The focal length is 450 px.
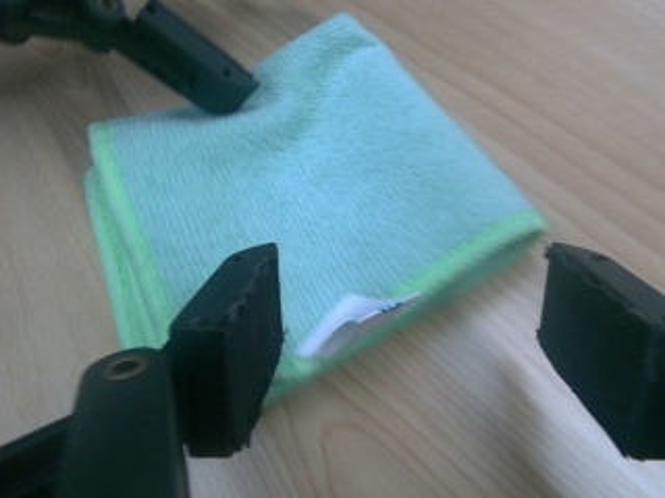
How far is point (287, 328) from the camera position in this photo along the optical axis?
12.3 cm

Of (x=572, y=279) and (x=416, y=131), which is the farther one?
(x=416, y=131)

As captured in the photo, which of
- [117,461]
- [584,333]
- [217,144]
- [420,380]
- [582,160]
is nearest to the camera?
[117,461]

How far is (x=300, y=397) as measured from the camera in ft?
0.457

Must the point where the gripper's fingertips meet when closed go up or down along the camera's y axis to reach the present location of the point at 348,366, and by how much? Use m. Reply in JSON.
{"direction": "down", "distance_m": 0.030}

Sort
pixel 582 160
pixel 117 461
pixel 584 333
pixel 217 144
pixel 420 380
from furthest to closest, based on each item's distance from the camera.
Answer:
pixel 217 144 → pixel 582 160 → pixel 420 380 → pixel 584 333 → pixel 117 461

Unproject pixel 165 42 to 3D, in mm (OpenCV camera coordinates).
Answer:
(-59, -73, 166)

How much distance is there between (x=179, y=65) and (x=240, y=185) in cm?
5.0

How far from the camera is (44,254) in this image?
19.0 centimetres

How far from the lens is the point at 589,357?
0.258 feet

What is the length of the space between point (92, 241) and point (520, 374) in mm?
166

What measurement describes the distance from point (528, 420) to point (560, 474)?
15mm

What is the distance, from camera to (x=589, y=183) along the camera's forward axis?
15.1 cm

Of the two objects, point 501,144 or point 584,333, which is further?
point 501,144

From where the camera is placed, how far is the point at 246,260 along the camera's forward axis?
9.2 cm

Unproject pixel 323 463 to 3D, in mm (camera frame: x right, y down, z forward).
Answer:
(-2, 61, 129)

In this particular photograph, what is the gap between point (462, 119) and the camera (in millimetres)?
176

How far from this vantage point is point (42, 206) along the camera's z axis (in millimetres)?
204

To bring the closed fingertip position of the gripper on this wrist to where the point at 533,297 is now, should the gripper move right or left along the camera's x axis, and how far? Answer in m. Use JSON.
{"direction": "right", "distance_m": 0.044}

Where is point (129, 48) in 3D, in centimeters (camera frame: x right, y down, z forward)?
(-7.2, -7.2, 16.8)

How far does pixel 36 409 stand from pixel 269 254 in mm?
117

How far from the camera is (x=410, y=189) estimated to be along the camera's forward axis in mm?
146

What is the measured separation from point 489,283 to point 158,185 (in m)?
0.121

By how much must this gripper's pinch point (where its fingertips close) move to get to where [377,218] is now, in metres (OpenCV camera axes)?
(-0.005, -0.016, 0.032)

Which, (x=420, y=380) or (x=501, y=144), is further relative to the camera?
(x=501, y=144)

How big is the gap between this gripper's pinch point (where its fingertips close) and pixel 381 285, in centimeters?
1.7

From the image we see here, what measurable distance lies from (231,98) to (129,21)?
0.041 metres
